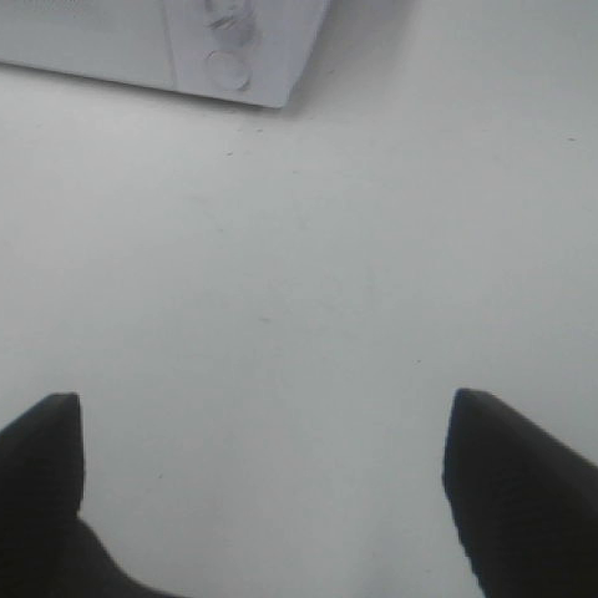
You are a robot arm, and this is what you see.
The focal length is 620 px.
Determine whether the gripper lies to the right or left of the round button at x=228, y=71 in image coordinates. Right
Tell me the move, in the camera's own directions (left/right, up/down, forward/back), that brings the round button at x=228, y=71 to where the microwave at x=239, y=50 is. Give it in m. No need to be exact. 0.01 m to the right, 0.01 m up, 0.02 m back
